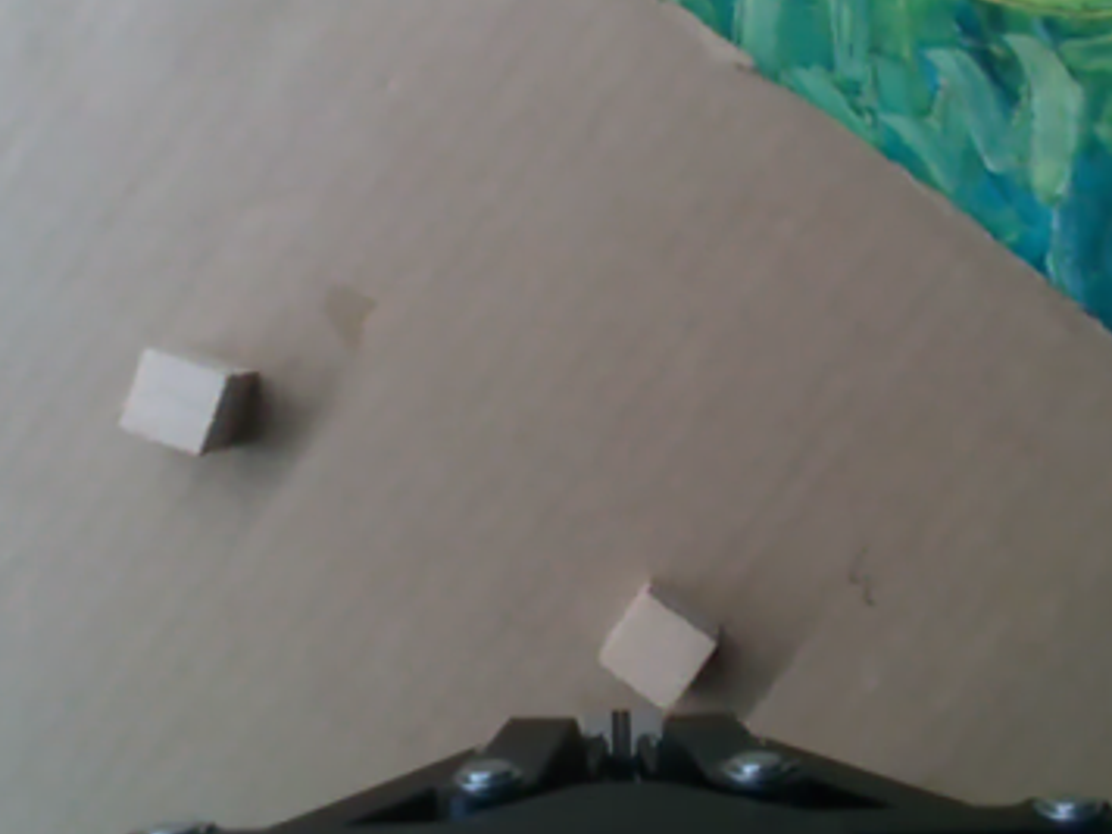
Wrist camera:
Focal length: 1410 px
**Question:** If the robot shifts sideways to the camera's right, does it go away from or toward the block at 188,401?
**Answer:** Away from.

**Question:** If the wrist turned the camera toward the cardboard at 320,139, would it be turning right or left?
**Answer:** Left.

